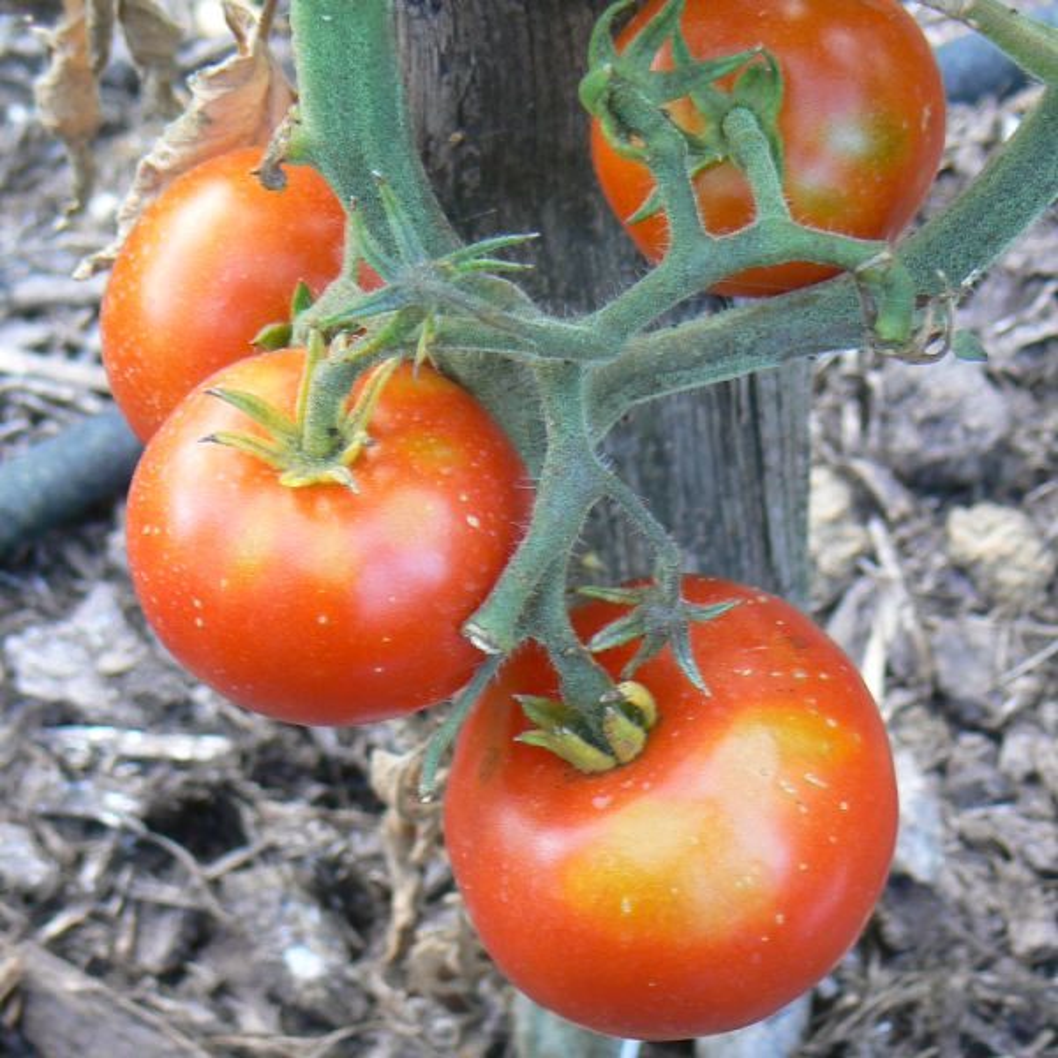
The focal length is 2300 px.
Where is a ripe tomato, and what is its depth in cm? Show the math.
Position in the image: (681, 831)
Edge pixels: (491, 951), (875, 707)
Size in pixels = √((875 − 491)² + (951 − 707)²) = 455 px
True size ≈ 6.8 cm
Depth = focal length × true size ÷ size in pixels = 2300 × 6.8 ÷ 455 = 34.4 cm
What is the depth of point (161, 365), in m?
0.361
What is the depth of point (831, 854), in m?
0.341
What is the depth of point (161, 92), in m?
0.446
